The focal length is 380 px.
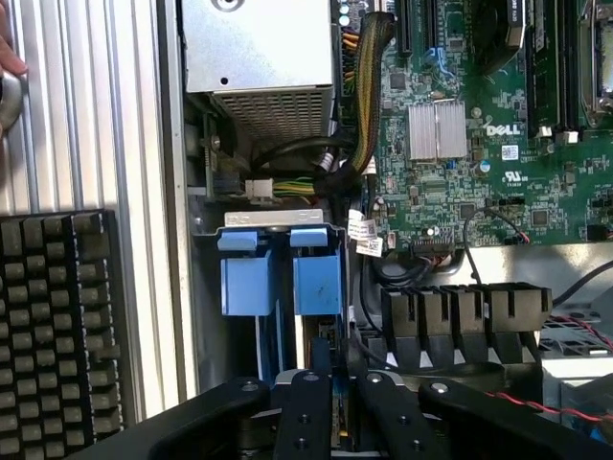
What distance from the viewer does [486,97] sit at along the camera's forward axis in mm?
300

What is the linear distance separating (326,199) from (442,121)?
12.1 centimetres

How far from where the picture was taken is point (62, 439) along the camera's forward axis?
1.015ft

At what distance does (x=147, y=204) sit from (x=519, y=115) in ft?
1.061

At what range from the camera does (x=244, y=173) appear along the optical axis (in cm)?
23.8

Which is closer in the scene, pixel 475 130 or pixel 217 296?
pixel 217 296

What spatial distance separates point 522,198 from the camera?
295 millimetres

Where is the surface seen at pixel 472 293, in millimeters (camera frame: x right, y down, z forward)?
(103, 37, 232)

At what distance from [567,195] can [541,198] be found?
2.1 cm

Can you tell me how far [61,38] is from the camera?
0.333m

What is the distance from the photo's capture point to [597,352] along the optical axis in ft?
0.763

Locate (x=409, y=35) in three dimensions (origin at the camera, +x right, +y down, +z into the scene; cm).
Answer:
(8.2, -15.6, 29.5)

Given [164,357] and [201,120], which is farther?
[164,357]

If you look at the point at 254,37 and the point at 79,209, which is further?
the point at 79,209

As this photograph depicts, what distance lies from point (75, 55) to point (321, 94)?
0.942ft

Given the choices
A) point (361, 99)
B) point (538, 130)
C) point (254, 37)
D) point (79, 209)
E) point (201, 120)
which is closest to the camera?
point (254, 37)

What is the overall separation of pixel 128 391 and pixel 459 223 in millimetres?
316

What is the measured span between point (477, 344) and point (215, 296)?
0.160 m

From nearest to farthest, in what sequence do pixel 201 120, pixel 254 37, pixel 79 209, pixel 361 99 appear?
pixel 254 37 < pixel 201 120 < pixel 361 99 < pixel 79 209

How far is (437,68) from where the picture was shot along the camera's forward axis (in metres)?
0.300

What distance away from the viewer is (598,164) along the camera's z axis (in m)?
0.299

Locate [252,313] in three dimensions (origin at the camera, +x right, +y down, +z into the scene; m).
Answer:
(-0.024, 0.036, 0.172)

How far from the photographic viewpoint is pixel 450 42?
0.299m
